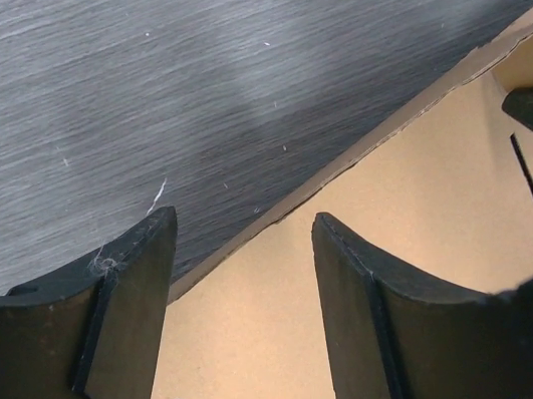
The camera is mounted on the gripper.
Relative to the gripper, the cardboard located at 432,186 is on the right.
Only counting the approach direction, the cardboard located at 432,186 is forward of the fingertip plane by 73 mm.
